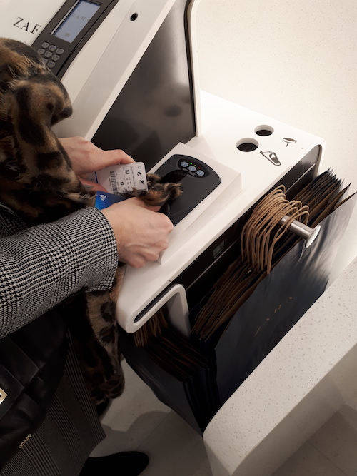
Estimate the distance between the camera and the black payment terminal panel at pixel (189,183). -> Close to 91.9 cm.
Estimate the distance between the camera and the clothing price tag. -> Close to 87.9 cm.
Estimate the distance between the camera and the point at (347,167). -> Close to 117.0 cm.
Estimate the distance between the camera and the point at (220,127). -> Close to 104.9 cm.
